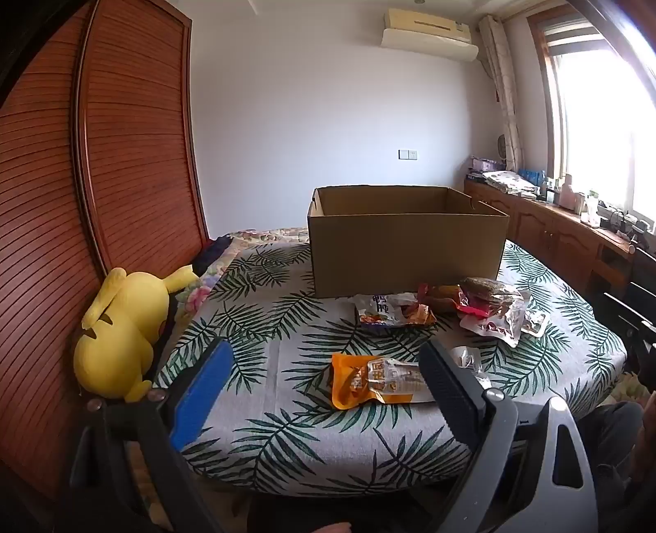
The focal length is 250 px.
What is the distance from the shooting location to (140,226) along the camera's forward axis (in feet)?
2.50

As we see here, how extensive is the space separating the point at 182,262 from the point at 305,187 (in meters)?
1.35

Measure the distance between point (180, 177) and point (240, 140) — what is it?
1109 mm

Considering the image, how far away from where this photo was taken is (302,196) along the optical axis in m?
2.16

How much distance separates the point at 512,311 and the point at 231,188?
2.31 metres

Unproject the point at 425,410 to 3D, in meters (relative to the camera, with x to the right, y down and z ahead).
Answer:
(0.085, 0.125, 0.182)

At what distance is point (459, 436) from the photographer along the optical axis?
65 mm

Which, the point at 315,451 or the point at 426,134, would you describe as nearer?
the point at 315,451

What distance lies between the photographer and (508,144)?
59.21 inches

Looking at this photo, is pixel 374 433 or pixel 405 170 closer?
pixel 374 433

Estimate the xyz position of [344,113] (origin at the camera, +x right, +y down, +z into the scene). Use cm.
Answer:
(13.4, -127.5, 183.0)

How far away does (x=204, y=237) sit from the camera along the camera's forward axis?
1287mm

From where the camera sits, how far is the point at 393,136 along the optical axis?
190.9 cm

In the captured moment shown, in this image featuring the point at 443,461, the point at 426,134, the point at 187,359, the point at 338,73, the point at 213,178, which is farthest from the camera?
the point at 213,178

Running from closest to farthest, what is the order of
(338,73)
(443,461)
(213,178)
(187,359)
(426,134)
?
(443,461) → (187,359) → (338,73) → (426,134) → (213,178)

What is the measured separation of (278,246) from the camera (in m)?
0.55

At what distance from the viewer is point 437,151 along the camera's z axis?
6.364 ft

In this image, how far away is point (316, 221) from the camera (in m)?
0.32

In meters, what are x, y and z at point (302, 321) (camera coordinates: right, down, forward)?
(-0.031, 0.069, 0.310)

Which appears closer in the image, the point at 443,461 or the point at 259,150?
the point at 443,461

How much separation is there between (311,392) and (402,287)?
0.21 meters

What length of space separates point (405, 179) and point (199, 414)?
2.29 metres

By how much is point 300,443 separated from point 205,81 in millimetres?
2587
